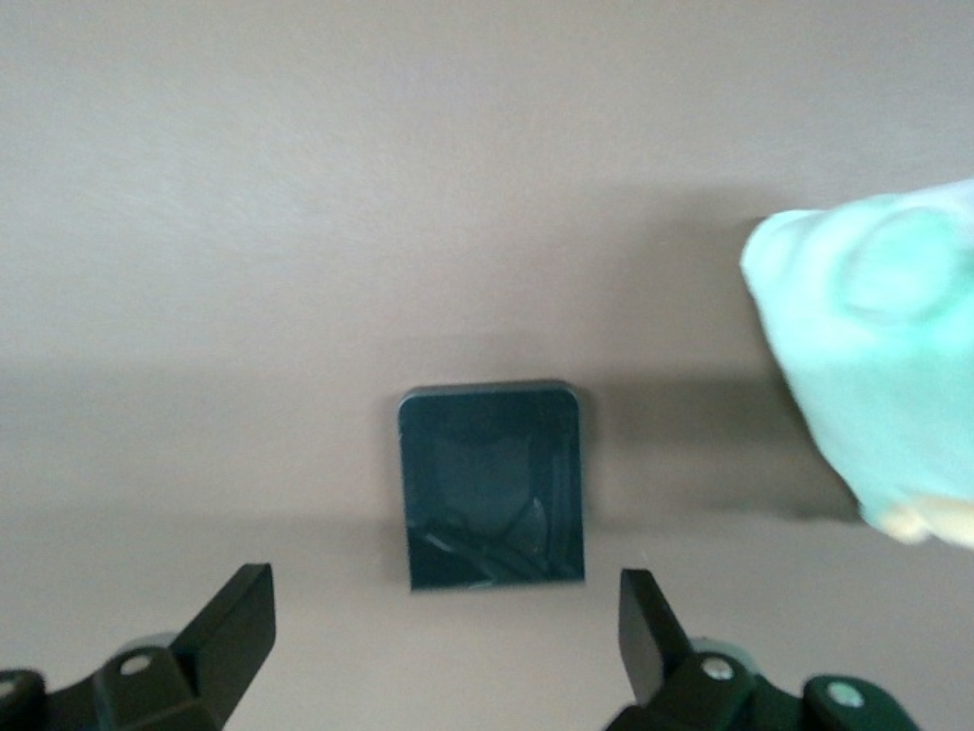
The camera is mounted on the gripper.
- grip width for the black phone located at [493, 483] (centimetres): 7.3
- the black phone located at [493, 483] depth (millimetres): 240
